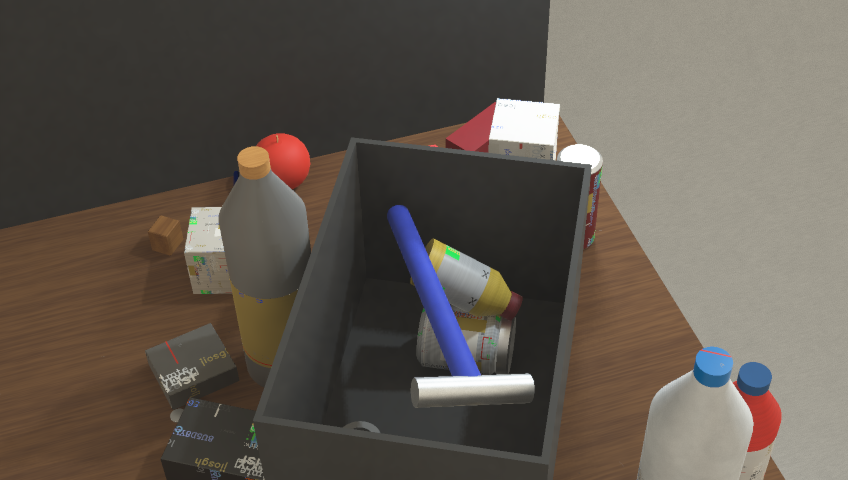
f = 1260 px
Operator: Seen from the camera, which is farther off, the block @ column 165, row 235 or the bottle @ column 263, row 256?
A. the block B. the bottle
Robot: A
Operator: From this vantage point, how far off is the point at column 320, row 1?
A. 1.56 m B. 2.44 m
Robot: A
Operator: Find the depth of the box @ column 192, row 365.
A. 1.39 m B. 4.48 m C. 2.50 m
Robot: A
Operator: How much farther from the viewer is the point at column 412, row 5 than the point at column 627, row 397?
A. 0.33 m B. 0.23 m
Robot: B
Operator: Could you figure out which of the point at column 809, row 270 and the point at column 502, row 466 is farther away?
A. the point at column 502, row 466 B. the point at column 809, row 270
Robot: B
